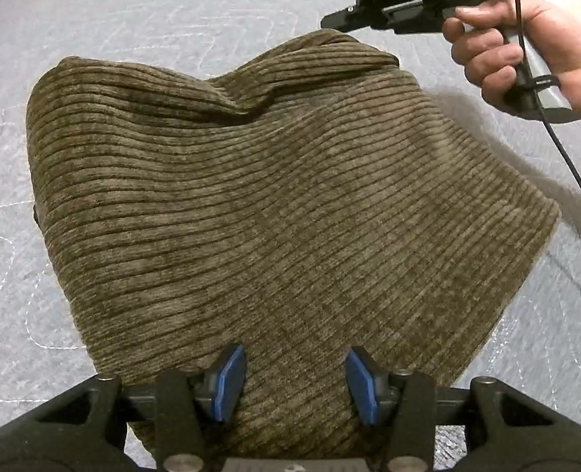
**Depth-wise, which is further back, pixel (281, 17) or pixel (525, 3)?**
Pixel (281, 17), it's more distant.

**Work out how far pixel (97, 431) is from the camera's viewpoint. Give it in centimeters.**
About 6.6 cm.

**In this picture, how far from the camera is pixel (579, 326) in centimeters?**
Roughly 25.3 cm from the viewpoint.

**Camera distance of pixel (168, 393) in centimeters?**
8.7 cm, roughly.

